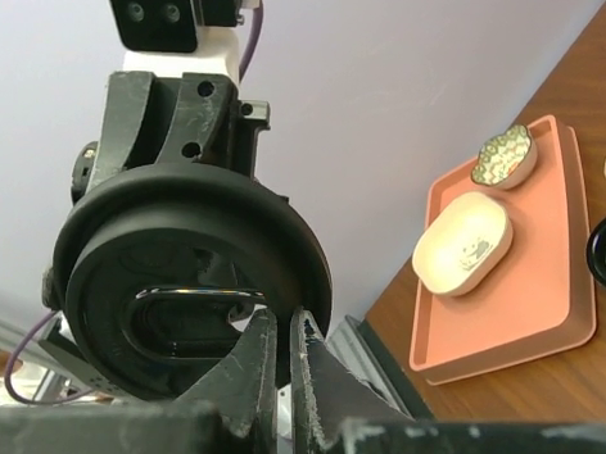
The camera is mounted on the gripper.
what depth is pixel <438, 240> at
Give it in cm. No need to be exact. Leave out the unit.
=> 74
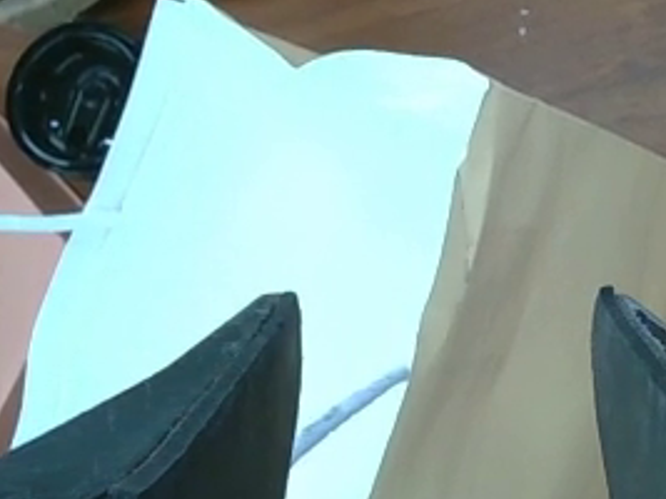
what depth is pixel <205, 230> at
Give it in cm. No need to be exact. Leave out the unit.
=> 26
